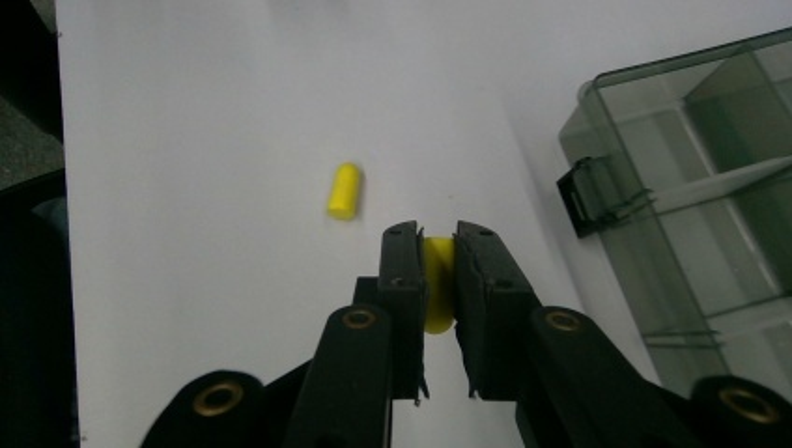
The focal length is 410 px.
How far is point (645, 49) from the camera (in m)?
0.204
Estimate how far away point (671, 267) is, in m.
0.133
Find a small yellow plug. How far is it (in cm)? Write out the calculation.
Pixel: (436, 284)
Opposite edges: (438, 238), (438, 333)
Span in the image = 333 - 238 = 95 px
True span ~ 2.1 cm
Distance = focal length * true span / span in the image = 410 * 2.1 / 95 = 9.1 cm
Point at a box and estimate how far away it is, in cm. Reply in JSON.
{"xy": [690, 215], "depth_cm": 17.7}
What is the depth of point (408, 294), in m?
0.071
